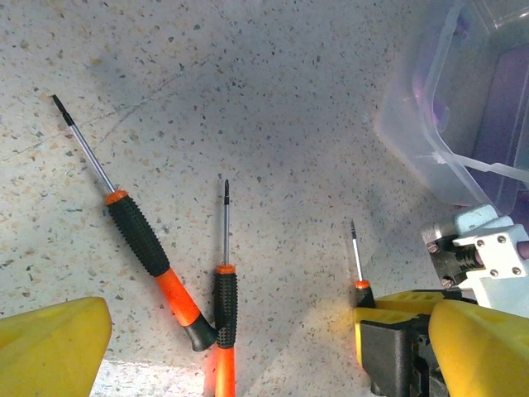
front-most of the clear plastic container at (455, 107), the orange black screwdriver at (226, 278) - The orange black screwdriver.
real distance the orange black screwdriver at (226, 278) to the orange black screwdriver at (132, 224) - 59 mm.
